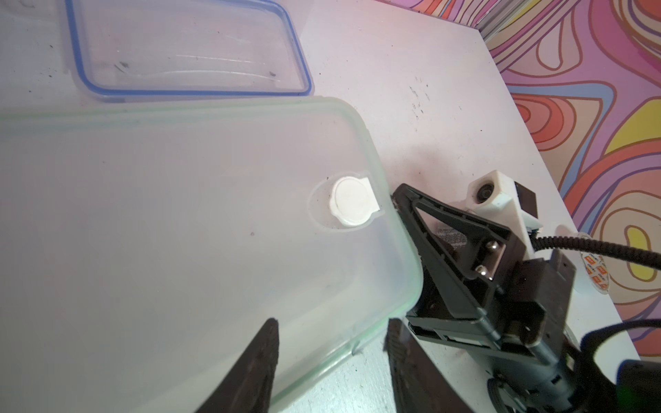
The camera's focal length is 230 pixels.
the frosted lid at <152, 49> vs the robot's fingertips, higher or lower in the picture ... higher
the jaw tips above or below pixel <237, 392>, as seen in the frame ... above
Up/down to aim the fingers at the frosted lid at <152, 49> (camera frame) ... up
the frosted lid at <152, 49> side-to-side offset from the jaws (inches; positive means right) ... -5.7
